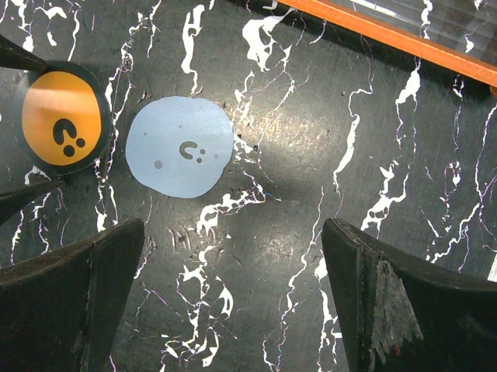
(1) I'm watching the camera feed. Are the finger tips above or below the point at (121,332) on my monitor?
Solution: above
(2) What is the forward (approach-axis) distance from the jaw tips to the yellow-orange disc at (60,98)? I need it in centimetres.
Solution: 13.2 centimetres
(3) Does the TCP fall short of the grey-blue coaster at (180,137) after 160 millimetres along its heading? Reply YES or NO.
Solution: NO
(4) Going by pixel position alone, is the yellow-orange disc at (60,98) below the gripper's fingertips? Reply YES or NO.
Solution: NO
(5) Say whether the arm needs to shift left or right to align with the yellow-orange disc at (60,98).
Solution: left
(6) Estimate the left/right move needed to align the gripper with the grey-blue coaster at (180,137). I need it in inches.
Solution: left: 1.8 inches
